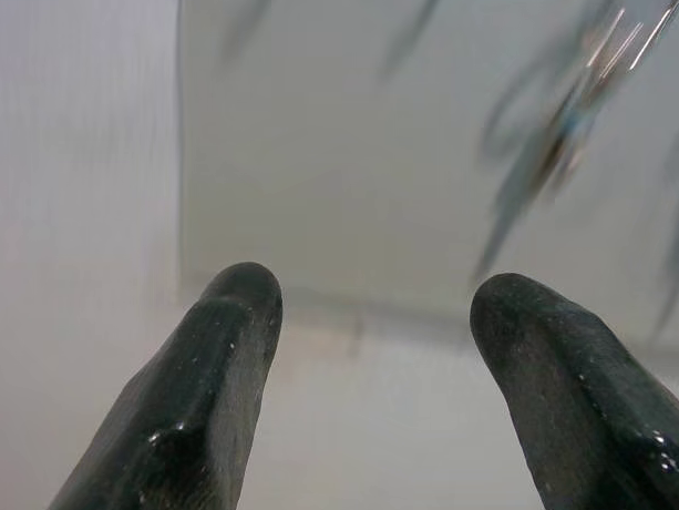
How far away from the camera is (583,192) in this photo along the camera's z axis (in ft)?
0.625

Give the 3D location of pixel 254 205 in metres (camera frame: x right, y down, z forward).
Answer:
(-0.040, -0.023, 0.212)

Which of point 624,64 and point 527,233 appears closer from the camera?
point 624,64

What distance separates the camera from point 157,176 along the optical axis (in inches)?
8.47

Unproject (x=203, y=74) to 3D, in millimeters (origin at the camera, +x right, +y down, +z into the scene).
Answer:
(-59, -78, 195)

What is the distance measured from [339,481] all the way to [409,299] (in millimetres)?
132

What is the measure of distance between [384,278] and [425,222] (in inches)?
1.34

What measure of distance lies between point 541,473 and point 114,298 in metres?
0.227

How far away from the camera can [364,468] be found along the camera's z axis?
267 mm

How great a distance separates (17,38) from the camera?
201 millimetres

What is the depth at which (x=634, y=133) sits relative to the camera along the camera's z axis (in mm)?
179

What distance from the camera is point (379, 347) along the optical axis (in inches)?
9.18

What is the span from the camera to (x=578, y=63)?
0.566 ft

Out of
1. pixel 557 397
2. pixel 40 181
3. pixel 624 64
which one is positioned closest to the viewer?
pixel 557 397

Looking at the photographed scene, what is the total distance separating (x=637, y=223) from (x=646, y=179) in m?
0.020

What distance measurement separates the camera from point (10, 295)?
25.1 centimetres

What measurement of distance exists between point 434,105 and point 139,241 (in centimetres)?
15.7

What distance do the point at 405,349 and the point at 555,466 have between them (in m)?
0.162

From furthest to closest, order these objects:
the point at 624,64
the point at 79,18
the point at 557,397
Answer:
the point at 79,18 > the point at 624,64 > the point at 557,397

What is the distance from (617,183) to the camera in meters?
0.188

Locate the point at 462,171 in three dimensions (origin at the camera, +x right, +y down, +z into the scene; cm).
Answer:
(5.3, -3.6, 19.3)

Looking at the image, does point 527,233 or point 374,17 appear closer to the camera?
point 374,17
